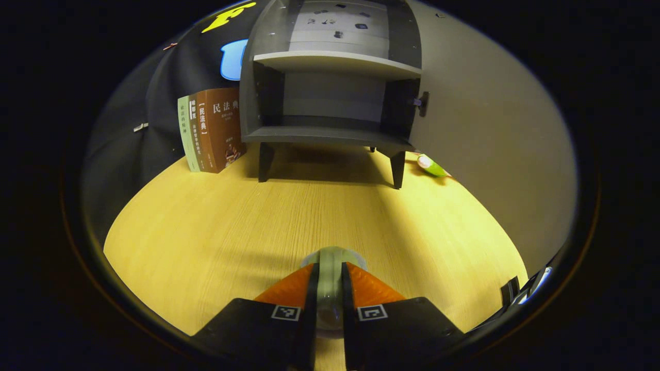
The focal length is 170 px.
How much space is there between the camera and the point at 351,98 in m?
0.47

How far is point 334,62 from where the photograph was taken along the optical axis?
0.27 meters

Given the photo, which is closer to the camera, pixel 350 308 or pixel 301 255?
pixel 350 308

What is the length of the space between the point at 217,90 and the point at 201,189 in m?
0.29

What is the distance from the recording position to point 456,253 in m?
0.21

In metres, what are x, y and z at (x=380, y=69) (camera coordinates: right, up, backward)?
(0.119, 0.300, -0.270)

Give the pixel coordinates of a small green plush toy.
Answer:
(432, 166)

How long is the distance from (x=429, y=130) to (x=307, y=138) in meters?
0.23

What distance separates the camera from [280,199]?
12.76 inches

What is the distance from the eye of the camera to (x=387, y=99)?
426 millimetres

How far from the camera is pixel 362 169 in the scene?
0.46 meters

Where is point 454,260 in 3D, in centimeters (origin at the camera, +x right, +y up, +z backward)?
(22.7, -15.2, -20.2)

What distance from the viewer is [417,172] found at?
47.1 centimetres

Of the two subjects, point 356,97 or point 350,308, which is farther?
point 356,97

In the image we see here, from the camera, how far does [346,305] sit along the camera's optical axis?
0.07m

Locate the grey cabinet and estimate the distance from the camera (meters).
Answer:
(330, 98), 0.475 meters

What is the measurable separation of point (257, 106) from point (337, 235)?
0.34 metres

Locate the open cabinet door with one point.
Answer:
(490, 144)

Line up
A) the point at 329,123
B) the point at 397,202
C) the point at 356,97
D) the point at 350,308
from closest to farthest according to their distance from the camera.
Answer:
1. the point at 350,308
2. the point at 397,202
3. the point at 329,123
4. the point at 356,97

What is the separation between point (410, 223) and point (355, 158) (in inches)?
11.93
